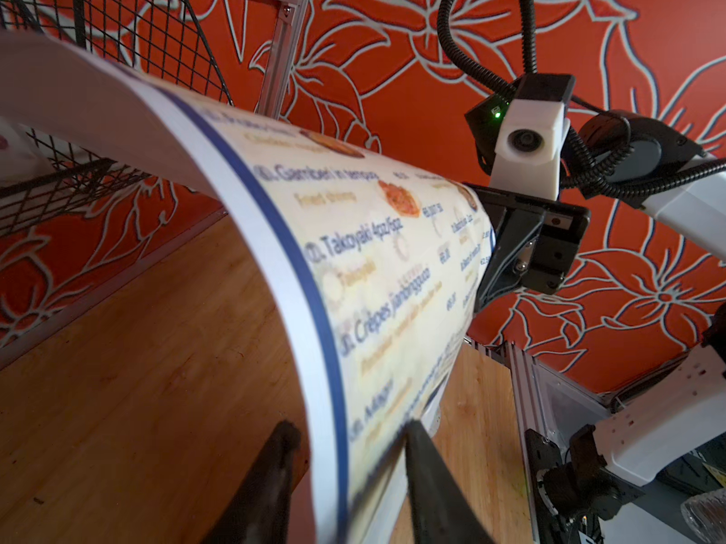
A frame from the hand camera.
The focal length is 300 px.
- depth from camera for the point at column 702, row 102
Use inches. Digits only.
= 18.2
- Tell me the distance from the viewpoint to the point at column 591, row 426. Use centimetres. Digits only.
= 49.5
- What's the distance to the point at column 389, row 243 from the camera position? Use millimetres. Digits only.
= 87
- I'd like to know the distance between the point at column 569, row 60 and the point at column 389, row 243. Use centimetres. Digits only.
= 58.3
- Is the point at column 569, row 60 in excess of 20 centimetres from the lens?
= Yes
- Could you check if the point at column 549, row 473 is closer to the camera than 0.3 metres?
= No
